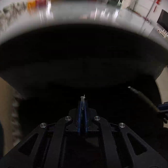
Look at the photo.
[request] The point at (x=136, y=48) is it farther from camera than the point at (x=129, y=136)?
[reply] yes
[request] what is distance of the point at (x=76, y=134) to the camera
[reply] roughly 6 cm
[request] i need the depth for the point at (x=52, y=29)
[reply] roughly 7 cm
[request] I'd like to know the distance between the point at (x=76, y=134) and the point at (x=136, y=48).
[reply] roughly 15 cm
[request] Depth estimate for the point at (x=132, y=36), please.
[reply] roughly 9 cm
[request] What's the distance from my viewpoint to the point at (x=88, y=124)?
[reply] roughly 7 cm
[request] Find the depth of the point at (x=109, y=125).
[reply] roughly 7 cm
